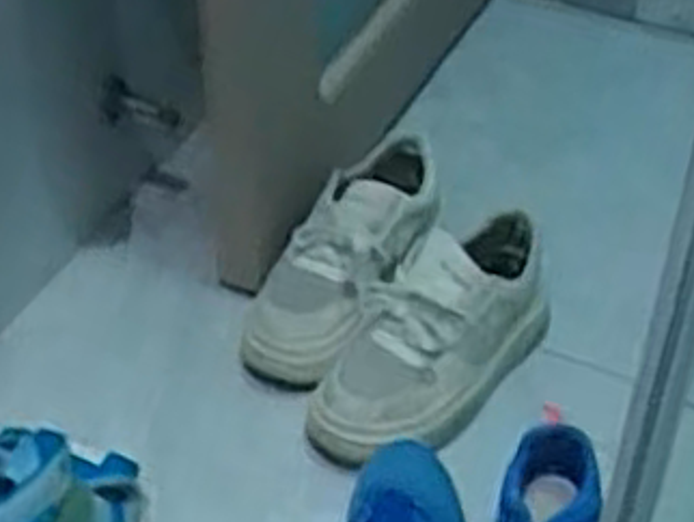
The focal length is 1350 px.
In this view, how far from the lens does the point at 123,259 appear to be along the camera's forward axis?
131.2cm

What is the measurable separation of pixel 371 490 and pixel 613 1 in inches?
36.69

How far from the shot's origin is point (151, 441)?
117.9 cm

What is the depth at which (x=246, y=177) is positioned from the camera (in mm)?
1484

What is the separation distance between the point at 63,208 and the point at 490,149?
0.478 m

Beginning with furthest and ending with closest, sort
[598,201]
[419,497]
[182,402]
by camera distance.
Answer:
[598,201] > [182,402] > [419,497]

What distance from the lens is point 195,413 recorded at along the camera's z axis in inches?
47.23

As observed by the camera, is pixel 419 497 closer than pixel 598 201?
Yes

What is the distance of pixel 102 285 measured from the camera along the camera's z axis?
1.284 meters

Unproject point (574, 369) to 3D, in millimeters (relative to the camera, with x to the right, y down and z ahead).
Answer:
(208, 100, 1233)

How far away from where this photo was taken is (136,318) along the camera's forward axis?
127.0cm

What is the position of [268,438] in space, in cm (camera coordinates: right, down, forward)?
(-6.9, 15.5, 116.6)

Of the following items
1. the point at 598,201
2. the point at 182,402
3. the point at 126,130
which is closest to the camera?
the point at 182,402

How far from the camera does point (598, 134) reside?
153.1 cm

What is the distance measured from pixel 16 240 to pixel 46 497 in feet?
1.462

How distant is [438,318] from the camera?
112.6cm

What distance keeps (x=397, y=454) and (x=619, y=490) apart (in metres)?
0.217

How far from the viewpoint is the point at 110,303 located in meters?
1.275

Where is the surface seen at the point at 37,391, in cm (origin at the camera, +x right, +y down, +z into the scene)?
(-28.1, 11.8, 121.7)

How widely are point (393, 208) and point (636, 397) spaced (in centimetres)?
27.8

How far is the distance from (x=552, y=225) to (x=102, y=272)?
52.2cm

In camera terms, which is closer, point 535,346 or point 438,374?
point 438,374
